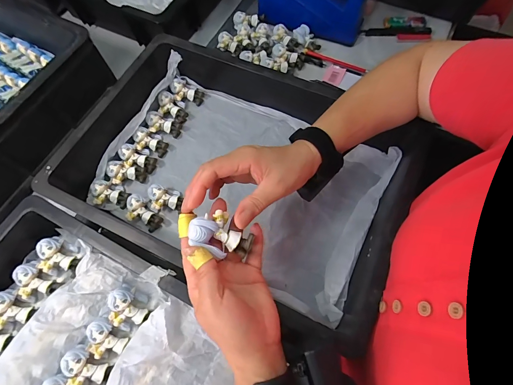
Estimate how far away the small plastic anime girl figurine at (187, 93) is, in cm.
51.6
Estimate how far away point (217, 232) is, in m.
0.27
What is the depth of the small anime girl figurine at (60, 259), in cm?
38.4
